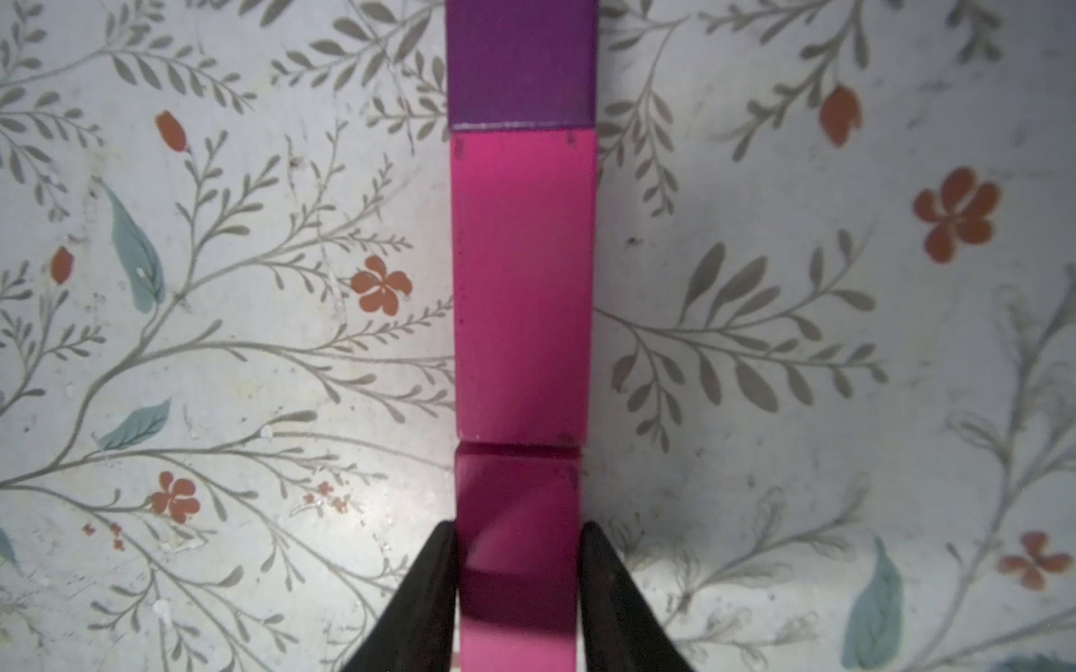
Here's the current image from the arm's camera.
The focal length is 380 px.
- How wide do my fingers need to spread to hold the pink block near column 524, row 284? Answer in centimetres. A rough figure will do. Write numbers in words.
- three centimetres
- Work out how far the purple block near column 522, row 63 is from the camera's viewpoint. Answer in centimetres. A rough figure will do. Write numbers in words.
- seven centimetres
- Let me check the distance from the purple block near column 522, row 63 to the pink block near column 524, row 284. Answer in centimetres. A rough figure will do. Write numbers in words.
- four centimetres
